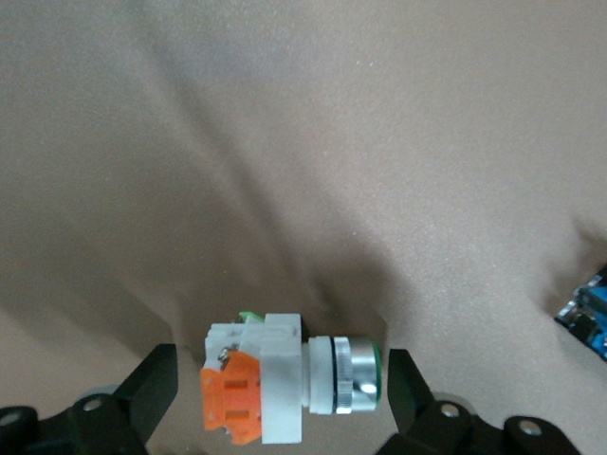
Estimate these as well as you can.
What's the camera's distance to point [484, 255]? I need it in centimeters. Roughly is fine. 14 cm.
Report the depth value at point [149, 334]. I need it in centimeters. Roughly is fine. 14 cm.
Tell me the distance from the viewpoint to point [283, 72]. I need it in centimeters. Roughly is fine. 12 cm.
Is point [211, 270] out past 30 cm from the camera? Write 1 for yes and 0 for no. 0
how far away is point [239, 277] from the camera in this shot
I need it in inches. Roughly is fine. 5 in.
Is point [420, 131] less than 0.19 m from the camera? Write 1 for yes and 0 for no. 1
